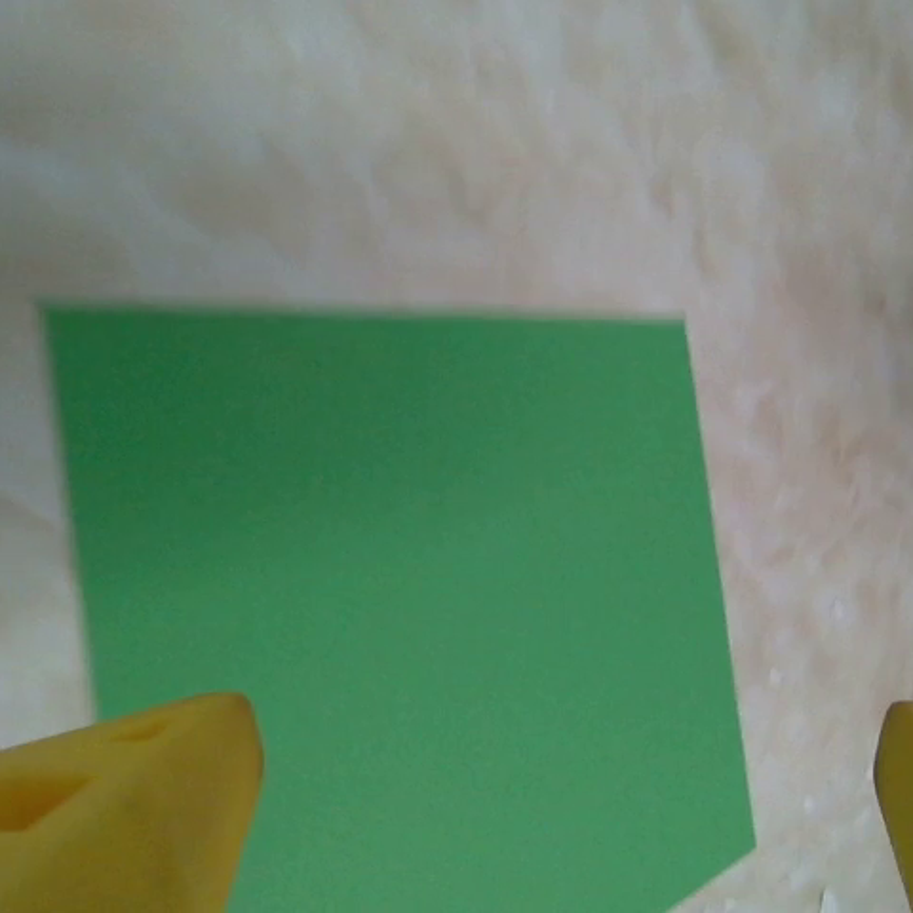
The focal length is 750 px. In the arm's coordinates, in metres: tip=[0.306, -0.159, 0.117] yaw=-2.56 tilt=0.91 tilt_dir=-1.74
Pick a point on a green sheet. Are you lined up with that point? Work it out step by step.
Green sheet: at (425, 533)
Going straight down, the gripper lands at: (271, 665)
Error right in the image ≈ 0.038 m
Error up in the image ≈ 0.032 m
Image right, in the arm's axes = (cos(yaw), sin(yaw)) = (cos(-2.56), sin(-2.56)) = (-0.836, -0.549)
Image up, in the arm's axes = (-sin(yaw), cos(yaw)) = (0.549, -0.836)
Move = error right · image right + error up · image up = 0.038 · (-0.836, -0.549) + 0.032 · (0.549, -0.836) = (-0.014, -0.048) m
Goal = tip + move = (0.306, -0.159) + (-0.014, -0.048) = (0.292, -0.207) m
Length of the move = √((-0.014)² + (-0.048)²) = 0.050 m
Lined up (within 0.02 m)? 0.050 ≥ 0.02, so no
